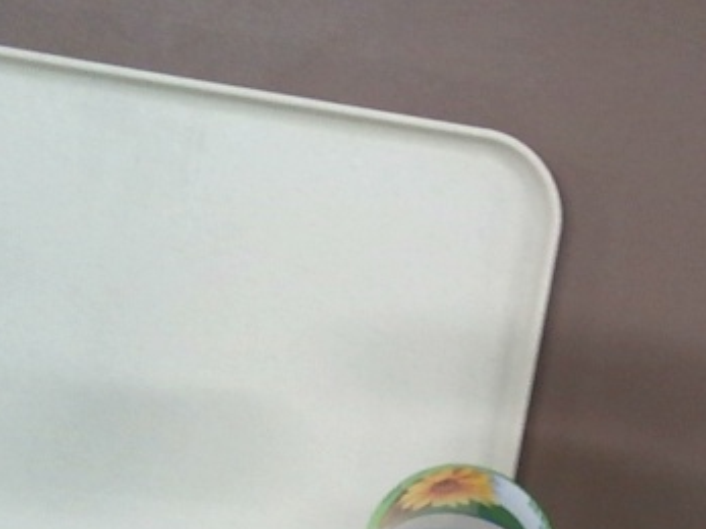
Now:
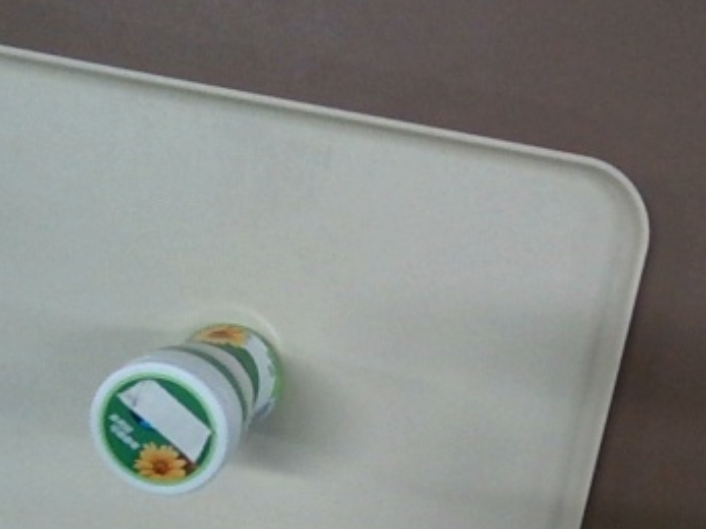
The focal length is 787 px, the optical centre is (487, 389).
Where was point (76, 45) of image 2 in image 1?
out of view
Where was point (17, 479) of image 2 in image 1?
out of view
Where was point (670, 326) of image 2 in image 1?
[591, 317]
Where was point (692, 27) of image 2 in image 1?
out of view
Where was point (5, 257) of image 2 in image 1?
out of view
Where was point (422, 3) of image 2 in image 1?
out of view
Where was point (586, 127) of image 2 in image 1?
[488, 98]
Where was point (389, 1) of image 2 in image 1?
out of view
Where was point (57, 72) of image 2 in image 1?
out of view
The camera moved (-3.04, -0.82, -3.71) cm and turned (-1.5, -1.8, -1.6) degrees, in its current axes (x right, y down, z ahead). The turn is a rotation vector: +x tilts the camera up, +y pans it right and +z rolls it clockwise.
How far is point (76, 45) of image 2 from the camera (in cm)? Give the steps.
Match in image 1: out of view, so can't triangulate
Estimated depth ≈ 34.3 cm
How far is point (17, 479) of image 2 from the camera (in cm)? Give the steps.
Match in image 1: out of view, so can't triangulate
Estimated depth ≈ 40.0 cm
